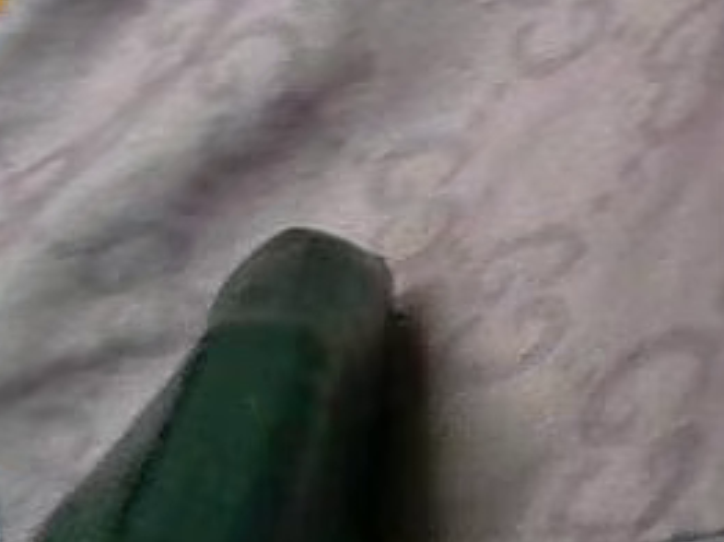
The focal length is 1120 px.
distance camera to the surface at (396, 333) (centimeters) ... 10
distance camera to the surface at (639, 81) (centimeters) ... 11
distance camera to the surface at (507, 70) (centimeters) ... 12
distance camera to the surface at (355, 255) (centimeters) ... 8
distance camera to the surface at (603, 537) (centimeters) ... 7
